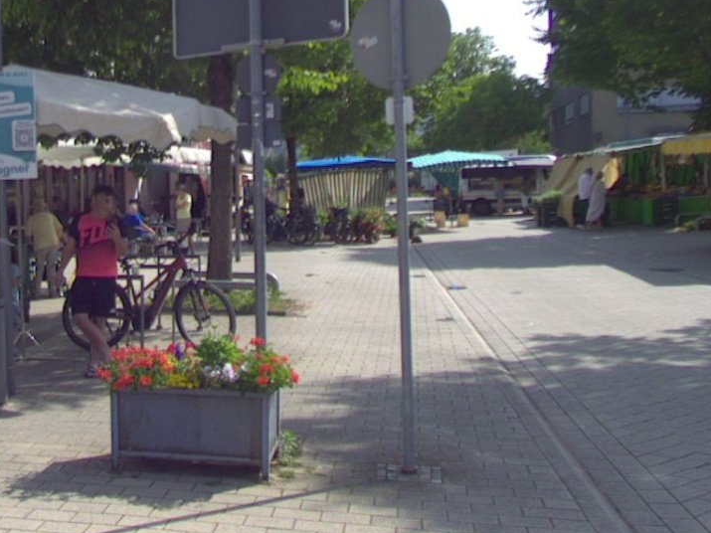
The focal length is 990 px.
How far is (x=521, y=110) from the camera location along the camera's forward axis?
232 feet

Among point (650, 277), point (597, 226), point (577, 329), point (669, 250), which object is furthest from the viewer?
point (597, 226)

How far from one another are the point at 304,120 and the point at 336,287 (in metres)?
12.5

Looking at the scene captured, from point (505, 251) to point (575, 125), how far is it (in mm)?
55126

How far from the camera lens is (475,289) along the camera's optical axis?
54.9 feet

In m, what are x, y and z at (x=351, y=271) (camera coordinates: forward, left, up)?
(19.86, 0.14, -0.11)

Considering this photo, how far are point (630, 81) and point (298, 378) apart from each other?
25.8m

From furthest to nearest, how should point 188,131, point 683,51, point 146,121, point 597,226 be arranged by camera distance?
point 597,226, point 683,51, point 188,131, point 146,121

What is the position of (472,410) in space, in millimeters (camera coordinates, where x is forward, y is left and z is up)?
(7578, -787, -997)

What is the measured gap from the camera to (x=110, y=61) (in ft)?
41.7

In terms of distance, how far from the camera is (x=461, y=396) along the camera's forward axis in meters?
8.11

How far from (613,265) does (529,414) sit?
13.2m

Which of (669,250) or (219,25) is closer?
(219,25)

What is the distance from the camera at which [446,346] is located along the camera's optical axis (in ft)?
34.8

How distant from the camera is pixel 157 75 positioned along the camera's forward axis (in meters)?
12.6

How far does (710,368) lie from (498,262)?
1263 centimetres

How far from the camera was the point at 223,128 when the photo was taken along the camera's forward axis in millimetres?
9185

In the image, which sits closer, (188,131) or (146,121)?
(146,121)

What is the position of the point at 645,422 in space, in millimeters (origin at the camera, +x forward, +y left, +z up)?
(7447, -1880, -1018)

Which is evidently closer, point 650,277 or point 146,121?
point 146,121

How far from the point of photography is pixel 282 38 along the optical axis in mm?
9180

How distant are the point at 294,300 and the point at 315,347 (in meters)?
4.41

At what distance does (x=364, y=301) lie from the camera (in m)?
14.8
